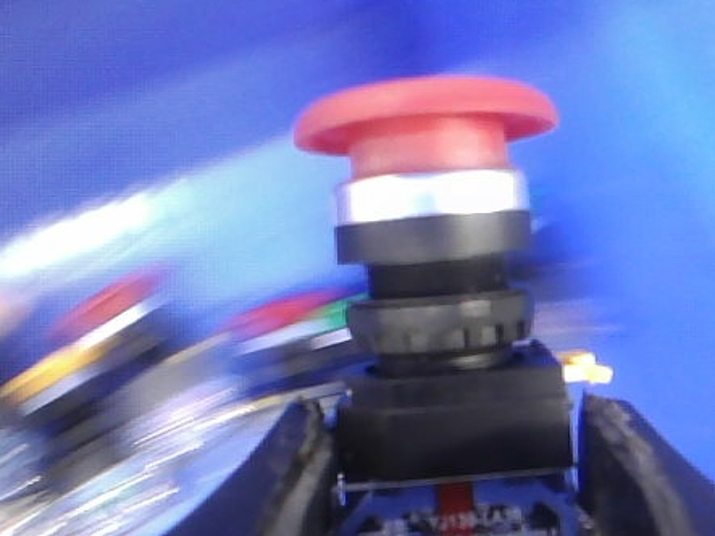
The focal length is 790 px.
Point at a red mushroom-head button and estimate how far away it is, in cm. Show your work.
Location: (449, 121)
Endpoints: (294, 135), (556, 115)
Size in the image = sqrt((556 - 294)^2 + (135 - 115)^2) = 263 px
True size: about 3.6 cm
Distance from the camera = focal length * true size / size in the image = 790 * 3.6 / 263 = 10.8 cm
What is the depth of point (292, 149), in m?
0.387
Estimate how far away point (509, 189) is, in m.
0.107
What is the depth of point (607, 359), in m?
0.316
